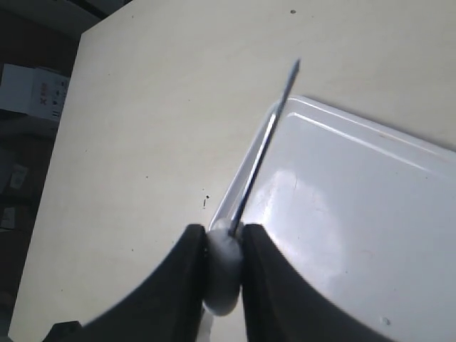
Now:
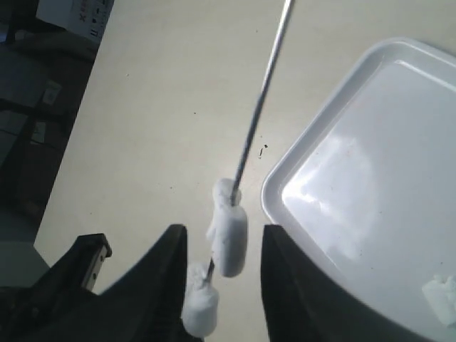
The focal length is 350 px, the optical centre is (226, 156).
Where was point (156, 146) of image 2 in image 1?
[116, 212]
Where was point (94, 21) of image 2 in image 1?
[55, 102]
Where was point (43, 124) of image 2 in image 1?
[12, 209]
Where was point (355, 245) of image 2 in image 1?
hidden
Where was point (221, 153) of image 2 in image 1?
[172, 209]
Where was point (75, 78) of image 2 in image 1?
[41, 158]
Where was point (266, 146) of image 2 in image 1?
[207, 197]
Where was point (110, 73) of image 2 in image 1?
[70, 151]
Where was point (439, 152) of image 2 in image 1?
[331, 181]
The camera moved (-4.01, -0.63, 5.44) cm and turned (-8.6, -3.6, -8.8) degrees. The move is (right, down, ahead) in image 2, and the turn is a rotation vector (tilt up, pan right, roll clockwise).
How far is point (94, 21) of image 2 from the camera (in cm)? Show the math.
Match in image 1: (55, 102)
Lens distortion: small
Without the rotation = (55, 102) rotated by (8.6, 3.6, 8.8) degrees = (89, 24)
Parallax in x = 89 - 94 = -5 px, too small to triangulate
Depth ~ 136.0 cm
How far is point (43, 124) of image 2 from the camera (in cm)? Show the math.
Match in image 1: (12, 209)
Lens distortion: small
Without the rotation = (12, 209) rotated by (8.6, 3.6, 8.8) degrees = (41, 125)
Parallax in x = 41 - 43 = -2 px, too small to triangulate
Depth ~ 162.5 cm
